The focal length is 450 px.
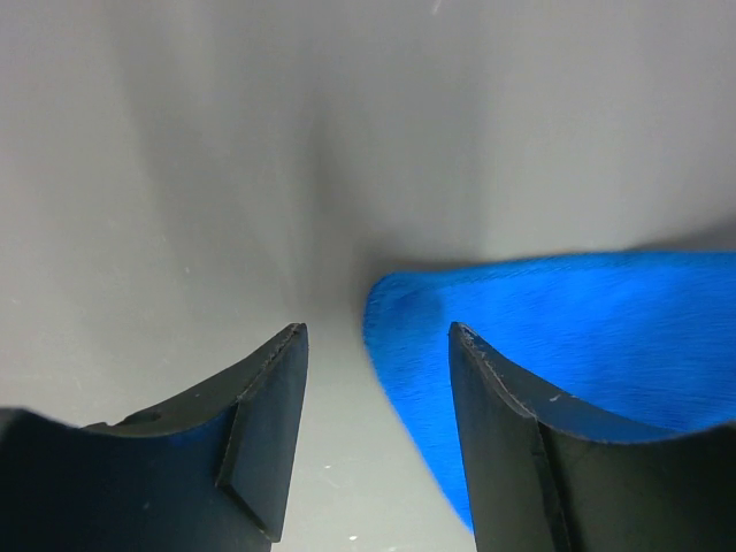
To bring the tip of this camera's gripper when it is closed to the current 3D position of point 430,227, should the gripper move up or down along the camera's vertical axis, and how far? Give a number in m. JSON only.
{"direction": "up", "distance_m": 0.036}

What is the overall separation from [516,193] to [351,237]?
0.058 m

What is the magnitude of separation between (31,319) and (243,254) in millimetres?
72

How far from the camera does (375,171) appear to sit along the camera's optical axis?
0.468 ft

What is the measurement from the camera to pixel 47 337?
0.485ft

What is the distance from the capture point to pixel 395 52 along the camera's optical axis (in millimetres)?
130

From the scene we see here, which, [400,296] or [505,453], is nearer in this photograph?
[505,453]

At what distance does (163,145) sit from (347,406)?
113mm

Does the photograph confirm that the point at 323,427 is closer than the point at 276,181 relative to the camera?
No

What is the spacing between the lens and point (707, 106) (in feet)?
0.492

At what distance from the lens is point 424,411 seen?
18.1cm

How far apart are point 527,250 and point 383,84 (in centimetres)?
7.6

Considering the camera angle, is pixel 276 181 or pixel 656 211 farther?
pixel 656 211

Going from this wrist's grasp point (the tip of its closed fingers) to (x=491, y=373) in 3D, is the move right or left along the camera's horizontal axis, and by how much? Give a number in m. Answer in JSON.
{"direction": "right", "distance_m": 0.025}

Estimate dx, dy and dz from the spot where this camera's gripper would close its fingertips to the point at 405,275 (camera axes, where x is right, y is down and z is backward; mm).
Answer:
(10, -20, -8)

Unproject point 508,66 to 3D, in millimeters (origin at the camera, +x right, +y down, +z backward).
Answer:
(41, -64, -136)

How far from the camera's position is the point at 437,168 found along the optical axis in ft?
0.476

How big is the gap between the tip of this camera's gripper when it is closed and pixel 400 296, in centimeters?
1.8

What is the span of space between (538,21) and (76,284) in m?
0.164

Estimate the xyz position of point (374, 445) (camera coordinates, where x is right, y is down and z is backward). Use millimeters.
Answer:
(0, 70, -186)

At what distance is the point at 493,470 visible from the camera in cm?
9.0

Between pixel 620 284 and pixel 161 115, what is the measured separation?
16.9cm

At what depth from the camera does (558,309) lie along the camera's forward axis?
0.172 m

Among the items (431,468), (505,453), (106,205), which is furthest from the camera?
(431,468)

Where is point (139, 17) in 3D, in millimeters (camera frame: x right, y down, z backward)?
(-62, -69, -118)

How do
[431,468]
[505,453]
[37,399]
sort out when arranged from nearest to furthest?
[505,453]
[37,399]
[431,468]

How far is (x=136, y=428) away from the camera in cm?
6.3
